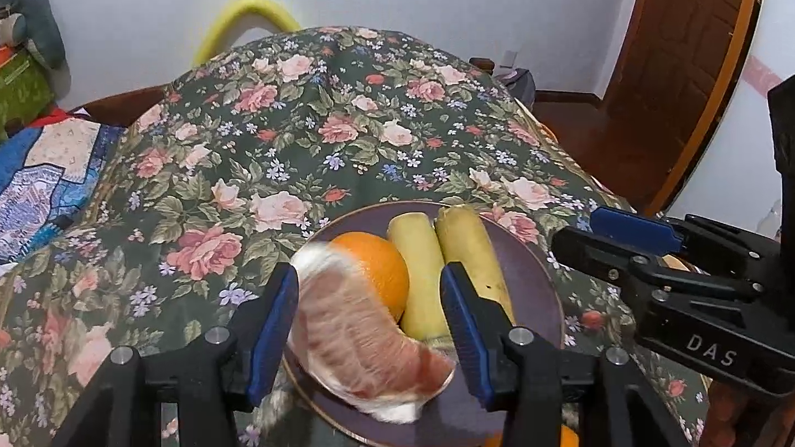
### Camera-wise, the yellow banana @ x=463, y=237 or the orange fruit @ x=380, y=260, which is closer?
the orange fruit

